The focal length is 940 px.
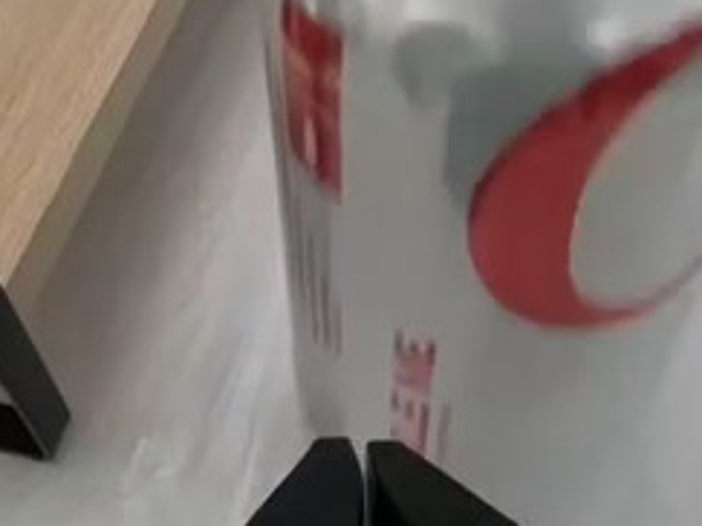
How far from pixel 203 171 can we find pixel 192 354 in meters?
0.06

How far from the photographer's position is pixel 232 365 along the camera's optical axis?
0.21 m

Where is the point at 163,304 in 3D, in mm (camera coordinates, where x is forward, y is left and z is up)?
(223, 46, -10)

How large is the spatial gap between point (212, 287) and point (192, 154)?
4.6 cm

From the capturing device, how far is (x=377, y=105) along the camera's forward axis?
113mm

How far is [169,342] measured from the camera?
0.22m

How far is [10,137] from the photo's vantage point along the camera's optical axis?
0.628 feet

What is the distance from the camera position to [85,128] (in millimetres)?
193

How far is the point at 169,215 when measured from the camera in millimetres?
240

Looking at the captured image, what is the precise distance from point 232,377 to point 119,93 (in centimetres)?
6.8

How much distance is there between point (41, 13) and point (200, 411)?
101 millimetres

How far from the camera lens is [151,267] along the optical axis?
0.753ft

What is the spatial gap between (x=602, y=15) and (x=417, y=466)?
5.2 cm

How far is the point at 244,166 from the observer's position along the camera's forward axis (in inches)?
9.92

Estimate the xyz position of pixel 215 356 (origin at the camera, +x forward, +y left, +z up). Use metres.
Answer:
(0.213, 0.032, -0.022)

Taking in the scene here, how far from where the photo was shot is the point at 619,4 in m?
0.10

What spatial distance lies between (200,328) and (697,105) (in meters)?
0.13

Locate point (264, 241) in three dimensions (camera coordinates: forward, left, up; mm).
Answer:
(235, 22, 5)
